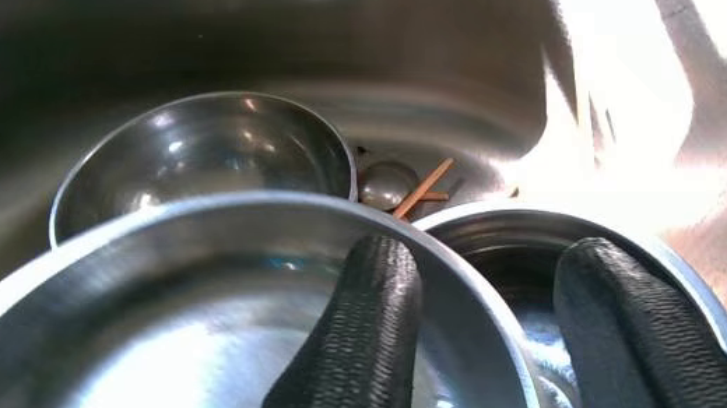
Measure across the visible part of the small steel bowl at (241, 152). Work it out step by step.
Actual size ≈ 15.0 cm
Opposite edges: (64, 180), (339, 138)
Size in the image = √((339 − 64)² + (180 − 138)²) = 278 px
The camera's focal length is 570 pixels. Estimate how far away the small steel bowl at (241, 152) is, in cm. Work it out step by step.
Distance from the camera = focal length × actual size ÷ size in the image = 570 × 15.0 ÷ 278 = 30.8 cm
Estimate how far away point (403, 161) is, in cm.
38.4
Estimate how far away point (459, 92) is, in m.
0.381
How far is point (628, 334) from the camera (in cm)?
7.3
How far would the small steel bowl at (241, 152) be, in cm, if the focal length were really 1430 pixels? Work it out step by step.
Distance from the camera = focal length × actual size ÷ size in the image = 1430 × 15.0 ÷ 278 = 77.2 cm
